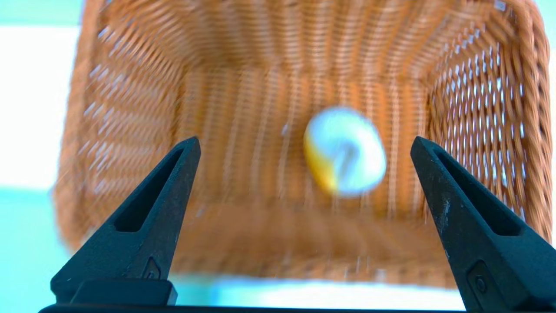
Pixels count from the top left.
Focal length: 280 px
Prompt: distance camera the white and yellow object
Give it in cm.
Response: 22.7

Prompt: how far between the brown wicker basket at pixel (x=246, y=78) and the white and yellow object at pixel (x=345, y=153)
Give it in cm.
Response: 11.8

